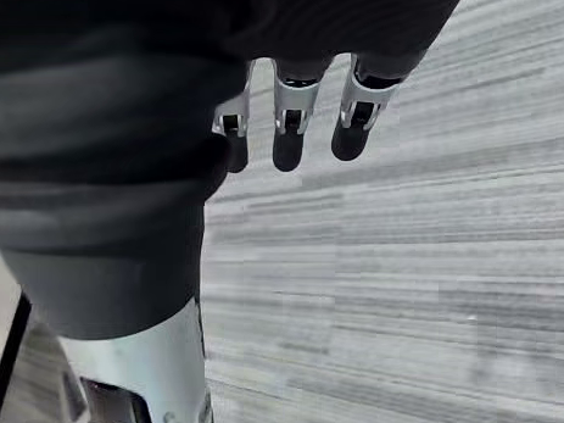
Input: the point at 375,412 further than 30 centimetres from cam
Output: Yes
Input: Is the point at 394,294 further away from the camera than the point at 294,262?
Output: No
Input: Let me know how far beyond the point at 552,256 the point at 367,254 sits along the viewing direction. Use cm. Roughly is fine. Tell me briefly.
Output: By about 12 centimetres.
Input: Work out how far the point at 468,182 is from the camera's viewpoint. Use cm. Roughly is fine. Tell me briefly.
Output: 61 centimetres.
